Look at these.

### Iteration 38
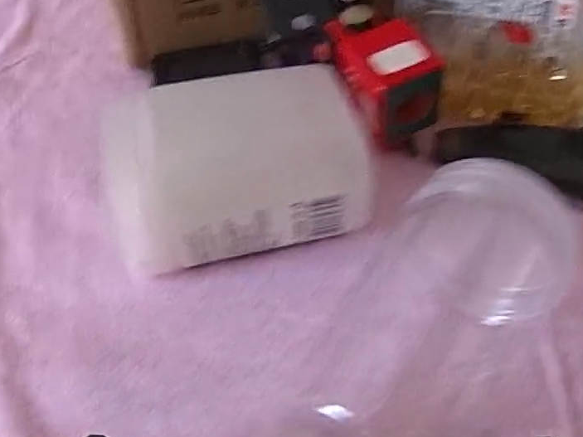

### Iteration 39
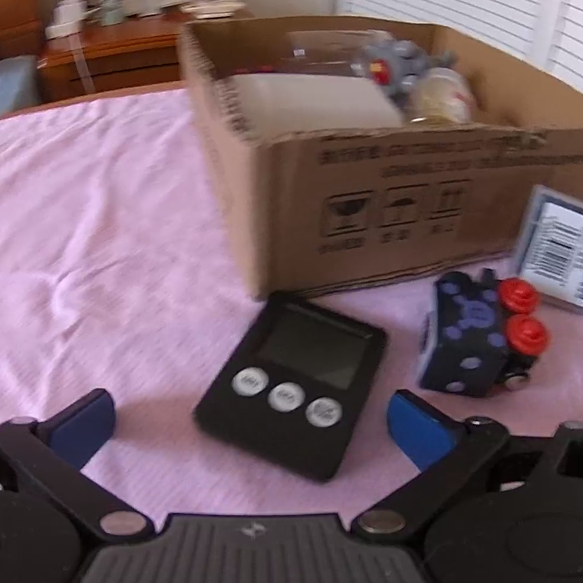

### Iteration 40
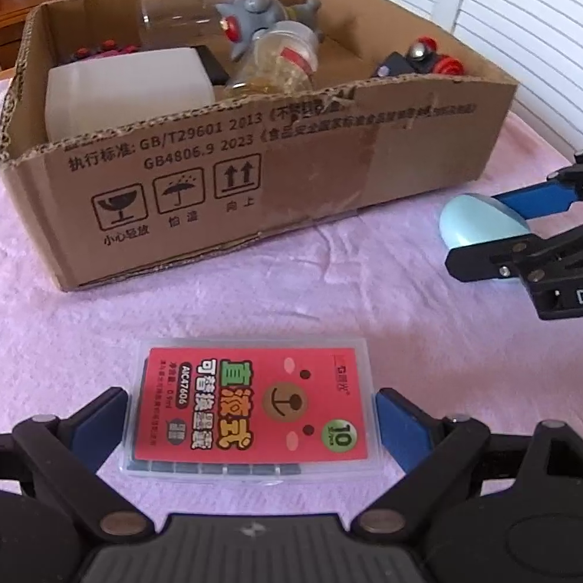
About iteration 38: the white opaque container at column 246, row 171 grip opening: 8.3 cm
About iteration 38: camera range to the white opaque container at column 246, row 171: 18.4 cm
